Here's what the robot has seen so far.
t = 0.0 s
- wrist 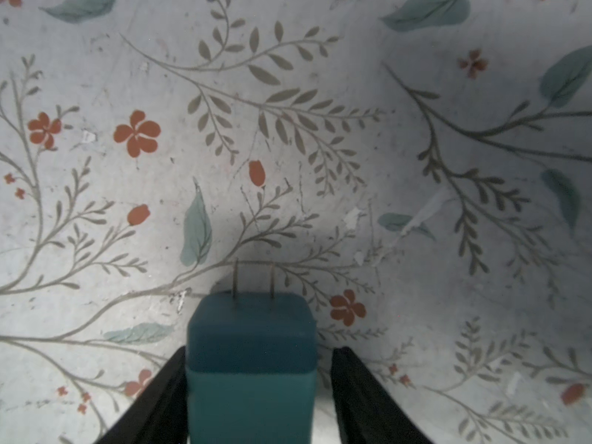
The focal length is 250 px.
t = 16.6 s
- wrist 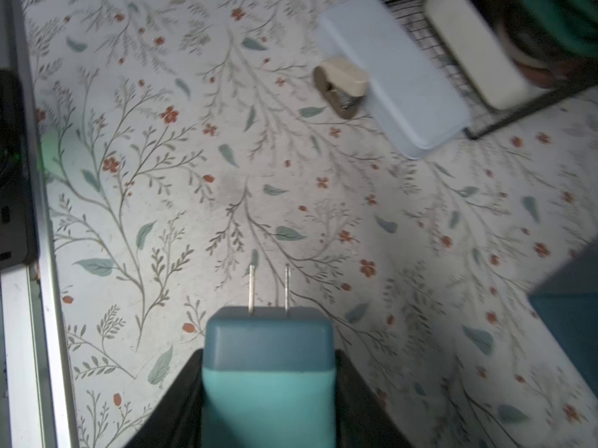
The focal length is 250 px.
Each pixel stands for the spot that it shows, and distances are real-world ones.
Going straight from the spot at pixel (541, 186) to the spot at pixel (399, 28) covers 25 centimetres.
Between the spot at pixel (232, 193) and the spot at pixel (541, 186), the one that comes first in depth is the spot at pixel (232, 193).
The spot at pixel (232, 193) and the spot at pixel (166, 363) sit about 15 centimetres from each other.
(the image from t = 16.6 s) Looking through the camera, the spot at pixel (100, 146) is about 24 centimetres away.
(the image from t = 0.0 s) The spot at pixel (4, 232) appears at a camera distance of 9 centimetres.
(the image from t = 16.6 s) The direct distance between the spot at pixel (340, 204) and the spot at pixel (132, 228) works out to 21 centimetres.
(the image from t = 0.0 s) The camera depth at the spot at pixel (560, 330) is 12 centimetres.
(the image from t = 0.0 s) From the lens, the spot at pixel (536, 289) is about 11 centimetres away.
